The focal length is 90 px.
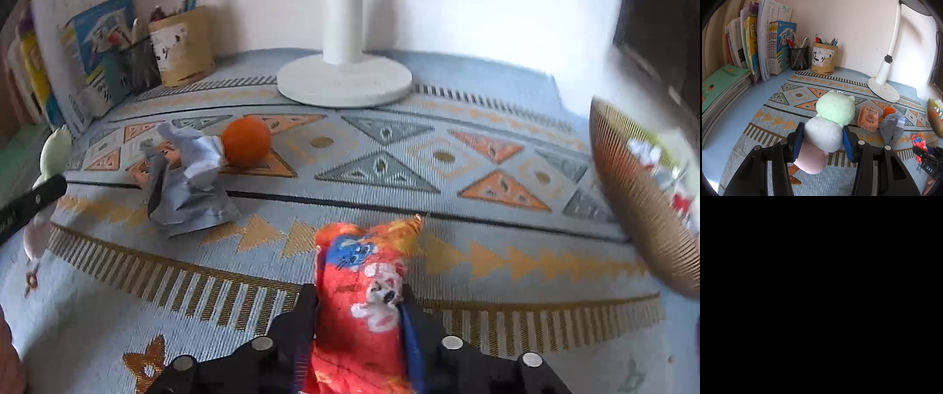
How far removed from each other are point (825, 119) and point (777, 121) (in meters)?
0.106

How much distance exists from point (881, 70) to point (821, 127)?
0.344 metres

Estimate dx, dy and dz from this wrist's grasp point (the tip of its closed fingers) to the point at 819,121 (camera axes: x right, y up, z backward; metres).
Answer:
(-0.002, 0.009, 0.018)

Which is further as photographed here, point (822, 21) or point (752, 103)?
point (822, 21)

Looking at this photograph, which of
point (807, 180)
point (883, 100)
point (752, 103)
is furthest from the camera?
point (883, 100)

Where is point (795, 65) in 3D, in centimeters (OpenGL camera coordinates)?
(-10.4, 14.6, -34.8)

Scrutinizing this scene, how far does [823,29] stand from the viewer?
0.302 metres

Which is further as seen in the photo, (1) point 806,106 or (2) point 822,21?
(2) point 822,21

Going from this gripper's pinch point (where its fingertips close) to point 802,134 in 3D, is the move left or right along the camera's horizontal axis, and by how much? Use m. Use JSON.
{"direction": "left", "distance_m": 0.022}

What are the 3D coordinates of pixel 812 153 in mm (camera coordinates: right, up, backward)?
(-10, -60, -95)

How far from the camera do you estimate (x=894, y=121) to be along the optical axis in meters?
0.133

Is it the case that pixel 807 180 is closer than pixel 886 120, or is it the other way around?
pixel 807 180

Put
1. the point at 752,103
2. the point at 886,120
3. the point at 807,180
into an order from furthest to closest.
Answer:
the point at 752,103 > the point at 886,120 > the point at 807,180

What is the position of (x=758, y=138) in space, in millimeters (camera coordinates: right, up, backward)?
(-114, -67, -128)

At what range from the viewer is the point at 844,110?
10.9cm

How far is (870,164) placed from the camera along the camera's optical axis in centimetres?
4.6

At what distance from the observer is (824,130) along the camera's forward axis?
0.100 meters

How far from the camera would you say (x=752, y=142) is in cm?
11.8

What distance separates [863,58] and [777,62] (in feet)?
1.158

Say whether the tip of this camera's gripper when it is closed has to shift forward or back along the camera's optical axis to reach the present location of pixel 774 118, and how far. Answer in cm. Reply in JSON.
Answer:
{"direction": "forward", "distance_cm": 3.9}

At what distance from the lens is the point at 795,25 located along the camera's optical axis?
0.279 meters

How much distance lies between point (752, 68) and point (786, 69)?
171 millimetres

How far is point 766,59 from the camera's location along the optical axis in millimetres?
250

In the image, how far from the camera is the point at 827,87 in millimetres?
279

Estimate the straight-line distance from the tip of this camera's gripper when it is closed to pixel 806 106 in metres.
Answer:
0.086

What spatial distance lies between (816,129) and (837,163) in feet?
0.229

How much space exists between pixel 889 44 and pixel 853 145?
1.471ft
